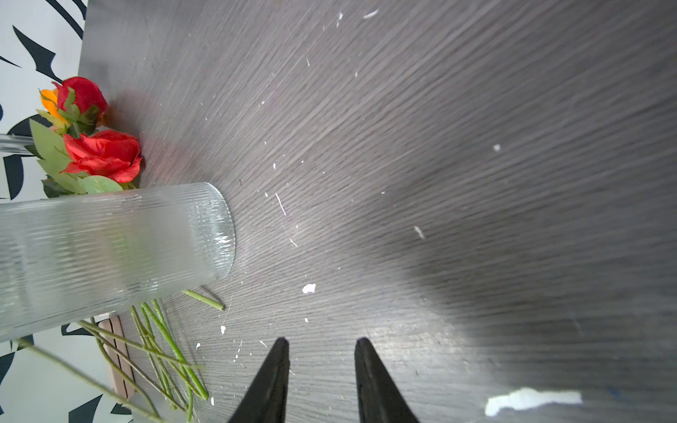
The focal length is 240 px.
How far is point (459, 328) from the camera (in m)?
0.102
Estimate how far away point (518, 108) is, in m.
0.081
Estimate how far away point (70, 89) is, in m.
0.324
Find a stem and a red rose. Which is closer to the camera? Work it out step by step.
Stem: at (196, 295), depth ≈ 24.9 cm
Red rose: at (104, 154), depth ≈ 28.4 cm
Depths: 24.9 < 28.4
Closer: stem
